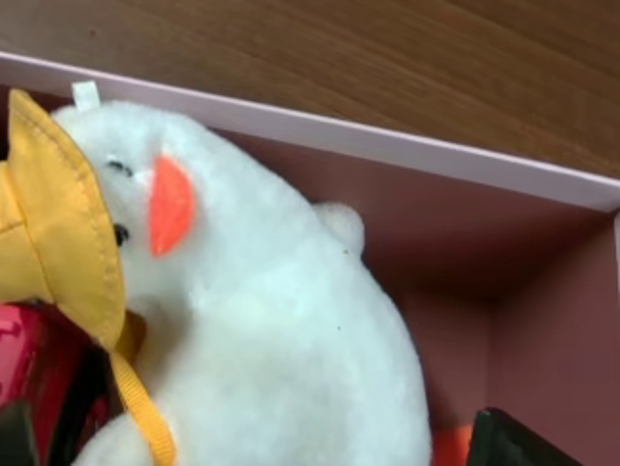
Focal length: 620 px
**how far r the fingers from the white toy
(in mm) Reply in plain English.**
The gap between the jaw tips and the white toy is about 32 millimeters.

